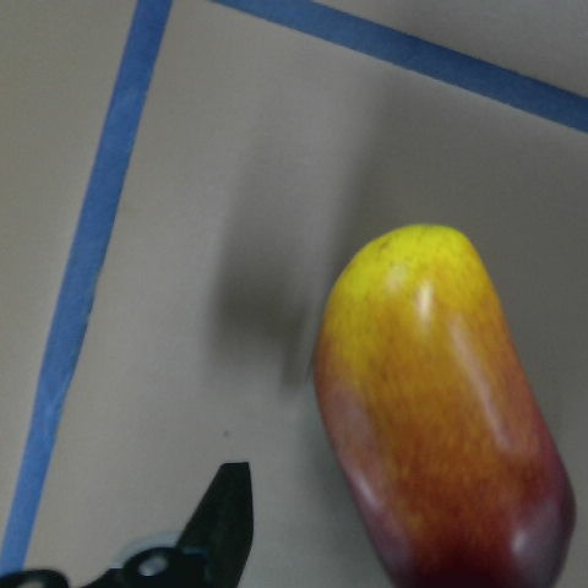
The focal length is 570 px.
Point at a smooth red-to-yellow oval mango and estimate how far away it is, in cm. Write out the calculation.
Location: (441, 428)
Edges: (339, 460), (529, 386)
Size in pixels = √((529 - 339)² + (460 - 386)²) = 204 px
Physical size ≈ 5.8 cm
Distance from the camera = focal length × physical size / size in pixels = 570 × 5.8 / 204 = 16.2 cm
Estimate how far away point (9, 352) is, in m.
0.20
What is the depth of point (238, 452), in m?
0.21
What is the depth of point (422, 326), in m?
0.15
